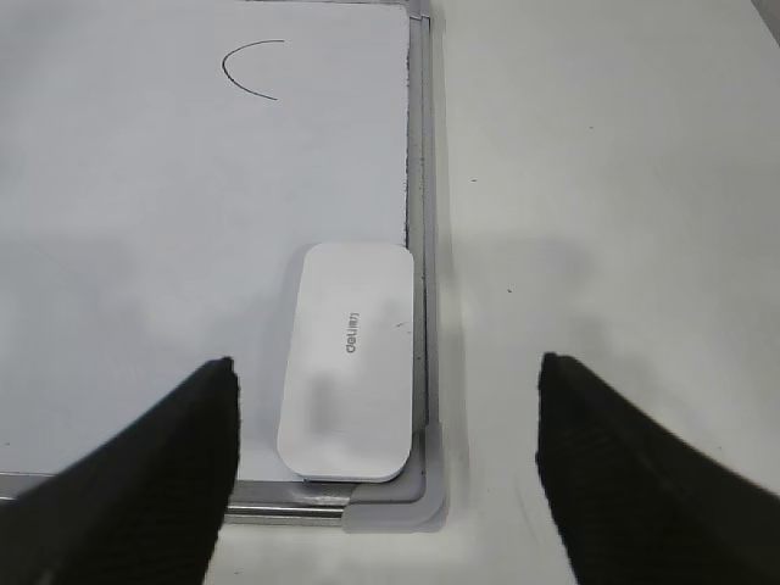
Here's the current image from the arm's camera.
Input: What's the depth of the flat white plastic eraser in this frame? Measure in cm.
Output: 28.5 centimetres
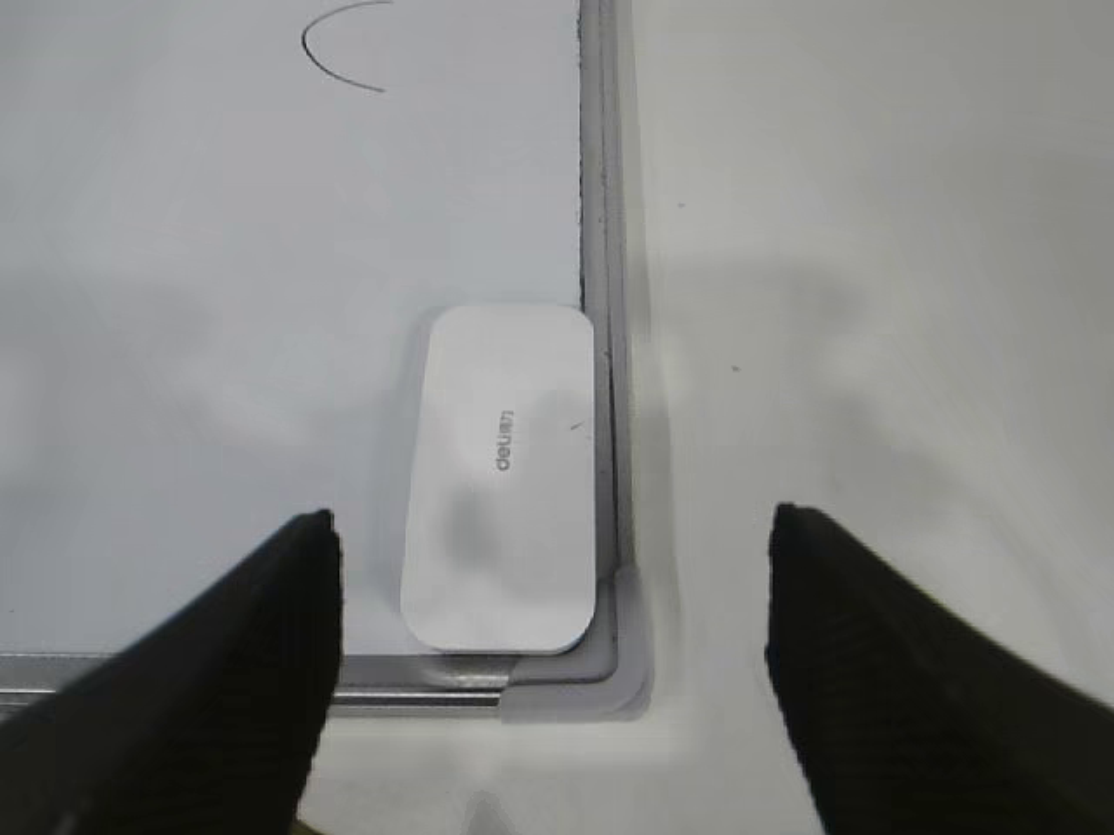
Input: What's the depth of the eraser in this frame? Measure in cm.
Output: 27.3 centimetres
